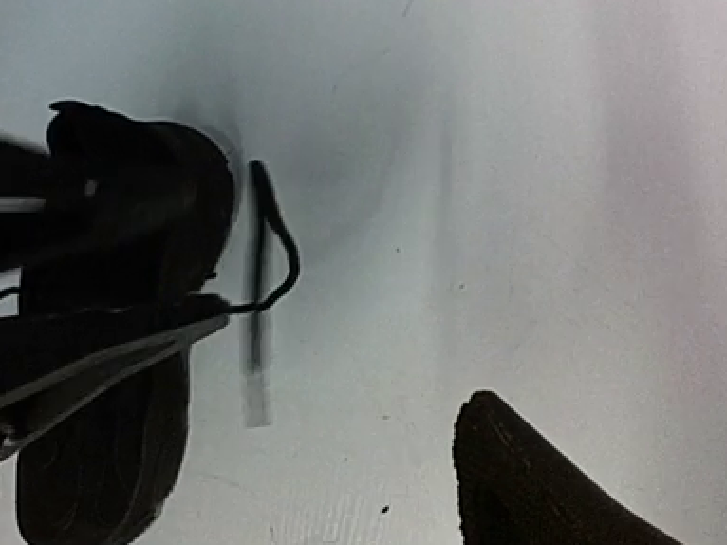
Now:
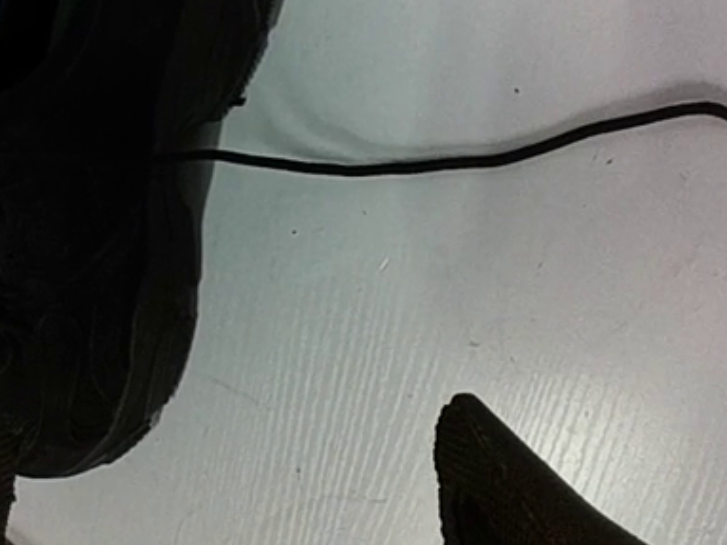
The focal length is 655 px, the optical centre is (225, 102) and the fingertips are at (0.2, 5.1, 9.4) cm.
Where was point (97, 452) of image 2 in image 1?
[116, 534]
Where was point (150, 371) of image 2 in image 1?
[155, 469]
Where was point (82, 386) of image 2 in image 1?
[109, 473]
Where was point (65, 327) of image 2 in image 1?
[97, 430]
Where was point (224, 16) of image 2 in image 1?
[202, 215]
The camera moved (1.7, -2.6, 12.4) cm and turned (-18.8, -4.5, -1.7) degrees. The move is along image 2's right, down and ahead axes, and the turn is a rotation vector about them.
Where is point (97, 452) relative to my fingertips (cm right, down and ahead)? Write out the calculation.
Same point in image 1: (116, 534)
Lens distortion: too large to triangulate
Depth ≈ 25.9 cm
Right of the camera ≈ -5.7 cm
Down from the camera ≈ 15.6 cm
Offset = (right, down, depth) - fingertips = (-5.7, 15.6, 25.9) - (0.2, 5.1, 9.4) = (-5.9, 10.5, 16.5) cm
Would the fingertips close on that exact spot? no
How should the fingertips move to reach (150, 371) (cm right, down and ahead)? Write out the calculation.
Same point in image 1: (155, 469)
Lens distortion: too large to triangulate
Depth ≈ 26.2 cm
Right of the camera ≈ -3.2 cm
Down from the camera ≈ 11.5 cm
Offset = (right, down, depth) - fingertips = (-3.2, 11.5, 26.2) - (0.2, 5.1, 9.4) = (-3.4, 6.4, 16.8) cm
Would the fingertips close on that exact spot? no
